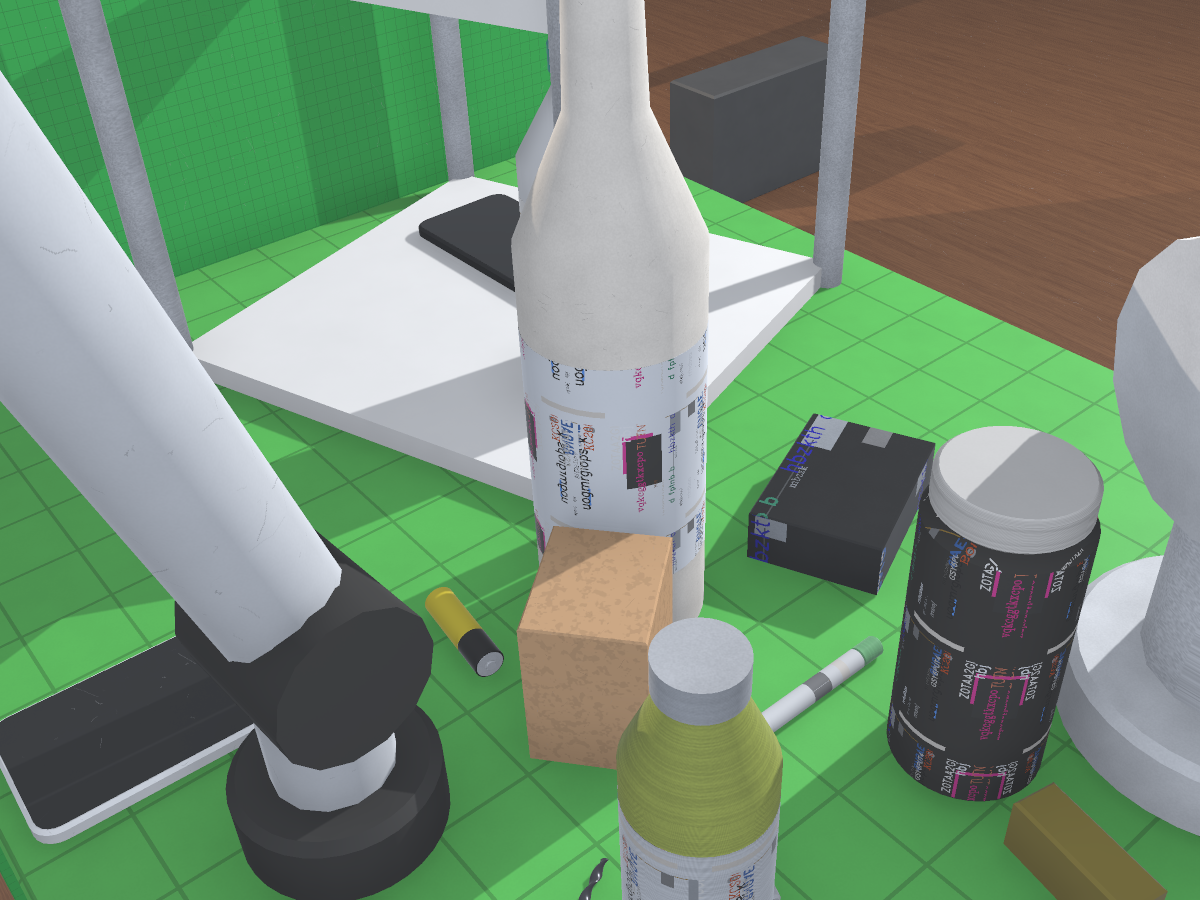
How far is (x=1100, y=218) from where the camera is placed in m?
2.27

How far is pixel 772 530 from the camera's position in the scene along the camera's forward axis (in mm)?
593

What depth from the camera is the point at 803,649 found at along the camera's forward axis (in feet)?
1.84

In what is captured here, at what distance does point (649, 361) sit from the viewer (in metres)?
0.47

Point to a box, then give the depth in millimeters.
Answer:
[841,502], 596 millimeters

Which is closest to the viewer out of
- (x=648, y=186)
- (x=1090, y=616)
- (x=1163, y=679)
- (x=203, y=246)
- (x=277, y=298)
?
(x=648, y=186)

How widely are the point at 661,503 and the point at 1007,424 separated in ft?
0.87

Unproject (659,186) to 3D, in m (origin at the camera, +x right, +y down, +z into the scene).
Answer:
(0.021, -0.094, 0.451)

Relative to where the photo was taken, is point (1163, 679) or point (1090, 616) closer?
point (1163, 679)

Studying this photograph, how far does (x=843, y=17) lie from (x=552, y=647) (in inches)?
16.92

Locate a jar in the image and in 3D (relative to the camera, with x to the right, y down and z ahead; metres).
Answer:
[992,609], at (0.133, 0.054, 0.426)

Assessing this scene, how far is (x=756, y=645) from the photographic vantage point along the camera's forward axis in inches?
22.17

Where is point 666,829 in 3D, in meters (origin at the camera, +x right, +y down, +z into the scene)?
(0.020, 0.111, 0.370)

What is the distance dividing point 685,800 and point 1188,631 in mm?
223

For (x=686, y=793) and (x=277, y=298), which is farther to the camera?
(x=277, y=298)

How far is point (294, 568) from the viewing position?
15.34 inches

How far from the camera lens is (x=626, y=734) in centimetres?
38.4

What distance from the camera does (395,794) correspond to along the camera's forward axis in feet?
1.51

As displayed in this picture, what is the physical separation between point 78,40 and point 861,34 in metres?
0.42
